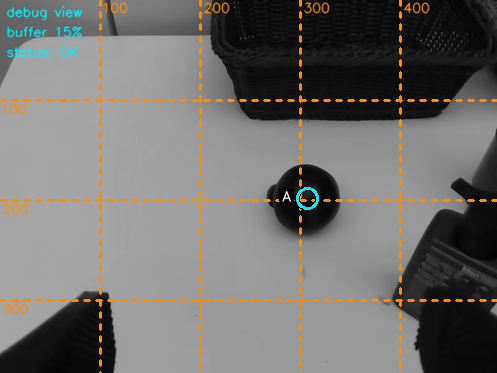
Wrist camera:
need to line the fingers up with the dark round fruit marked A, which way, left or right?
right
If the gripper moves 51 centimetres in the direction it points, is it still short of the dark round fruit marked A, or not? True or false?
false
